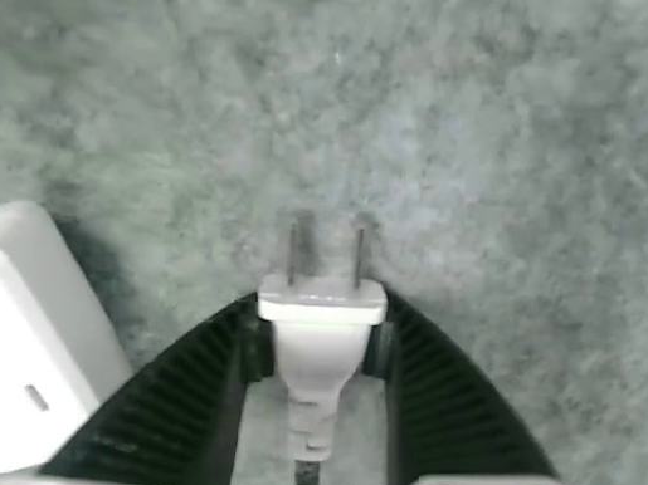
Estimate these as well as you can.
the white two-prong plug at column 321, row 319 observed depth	115 mm.
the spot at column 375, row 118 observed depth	113 mm.
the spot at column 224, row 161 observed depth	114 mm.
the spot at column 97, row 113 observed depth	108 mm.
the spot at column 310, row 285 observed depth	122 mm.
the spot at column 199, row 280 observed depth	126 mm.
